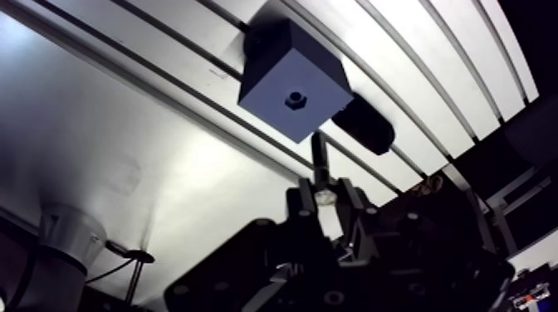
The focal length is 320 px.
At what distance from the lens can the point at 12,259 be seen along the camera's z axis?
0.376m

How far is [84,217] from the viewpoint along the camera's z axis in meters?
0.518

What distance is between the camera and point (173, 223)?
0.531m

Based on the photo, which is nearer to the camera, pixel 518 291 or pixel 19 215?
pixel 19 215

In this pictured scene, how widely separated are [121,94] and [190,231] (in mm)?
290

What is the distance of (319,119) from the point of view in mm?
291

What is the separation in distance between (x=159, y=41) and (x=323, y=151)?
0.227 m

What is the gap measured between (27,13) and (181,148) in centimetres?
26.9

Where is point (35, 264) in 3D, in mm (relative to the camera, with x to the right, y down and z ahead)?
(-393, 178, 413)

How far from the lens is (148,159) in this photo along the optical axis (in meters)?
0.420

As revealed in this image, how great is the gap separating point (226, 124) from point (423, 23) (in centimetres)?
25.9

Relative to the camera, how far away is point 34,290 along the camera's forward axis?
15.18 inches

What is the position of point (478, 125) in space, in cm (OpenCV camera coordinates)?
(29.5, -4.7, 37.2)

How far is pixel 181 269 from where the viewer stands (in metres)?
0.663

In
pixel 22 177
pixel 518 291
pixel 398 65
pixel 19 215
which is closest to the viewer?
pixel 398 65

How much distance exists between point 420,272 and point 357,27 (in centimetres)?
27.0

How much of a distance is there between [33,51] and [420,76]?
18.13 inches

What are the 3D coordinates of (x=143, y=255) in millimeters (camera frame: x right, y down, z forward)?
(-263, 204, 621)

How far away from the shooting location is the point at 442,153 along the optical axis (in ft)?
1.382

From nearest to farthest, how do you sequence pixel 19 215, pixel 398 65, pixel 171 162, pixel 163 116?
pixel 398 65 < pixel 163 116 < pixel 171 162 < pixel 19 215

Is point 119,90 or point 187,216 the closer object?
point 119,90

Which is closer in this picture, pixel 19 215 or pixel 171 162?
pixel 171 162

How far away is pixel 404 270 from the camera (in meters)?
0.089
